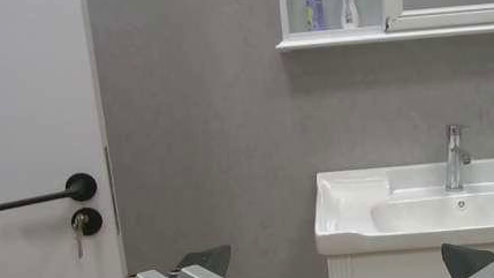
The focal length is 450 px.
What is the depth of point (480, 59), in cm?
131.4
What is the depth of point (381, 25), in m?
1.229
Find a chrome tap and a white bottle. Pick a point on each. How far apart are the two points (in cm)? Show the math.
Chrome tap: at (458, 157), depth ≈ 127.8 cm
White bottle: at (349, 13), depth ≈ 122.9 cm
Gap in the image plane ≈ 50.2 cm
Depth gap = 127.8 - 122.9 = 4.9 cm
Distance = sqrt(gap in the image plane^2 + depth gap^2) = sqrt(50.2^2 + 4.9^2) = 50.4 cm
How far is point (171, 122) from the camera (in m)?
1.366
